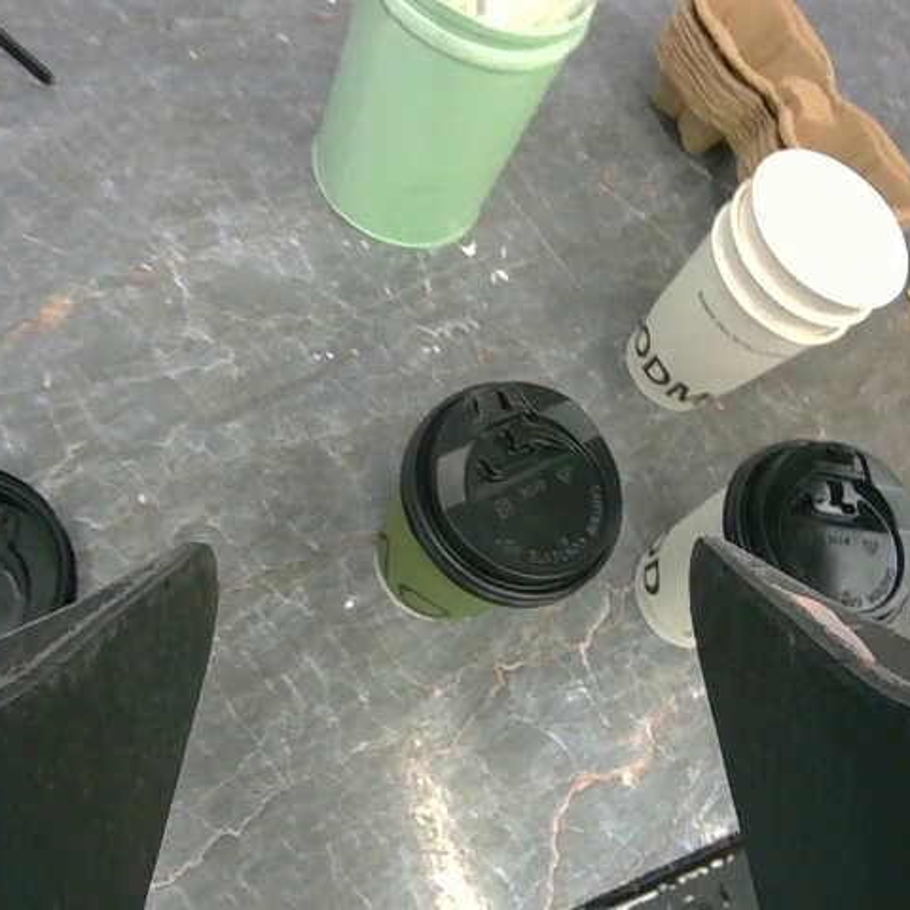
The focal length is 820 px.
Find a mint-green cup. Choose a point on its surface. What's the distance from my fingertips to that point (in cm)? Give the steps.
Where the fingertips would meet: at (449, 560), depth ≈ 14.9 cm
Mint-green cup: at (438, 86), depth ≈ 37.4 cm
Forward = object depth − fingertip depth = 37.4 − 14.9 = 22.5 cm
Right of the fingertips ≈ -0.8 cm
Down from the fingertips ≈ -18.9 cm
Distance = √(forward² + right² + down²) = √(22.5² + (-0.8)² + (-18.9)²) = 29.4 cm
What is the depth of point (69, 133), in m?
0.433
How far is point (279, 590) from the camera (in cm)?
38.1
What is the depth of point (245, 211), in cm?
45.2
